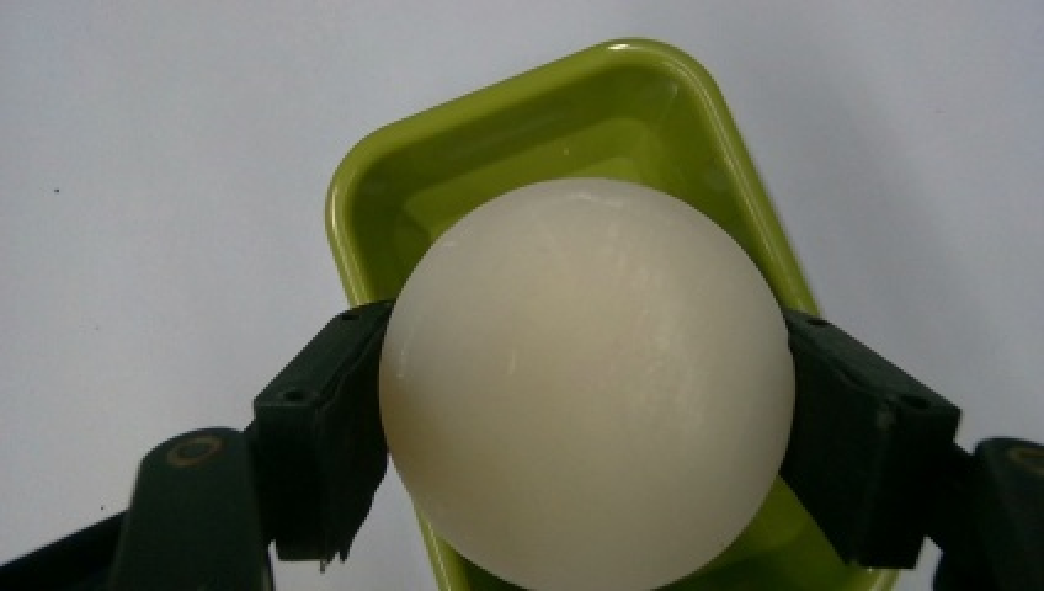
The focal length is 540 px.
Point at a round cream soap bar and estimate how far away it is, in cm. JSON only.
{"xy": [589, 365], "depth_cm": 7.0}
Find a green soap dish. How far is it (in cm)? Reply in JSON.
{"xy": [614, 114], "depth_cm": 13.3}
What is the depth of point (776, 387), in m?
0.077
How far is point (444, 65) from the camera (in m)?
0.162
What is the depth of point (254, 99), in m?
0.166
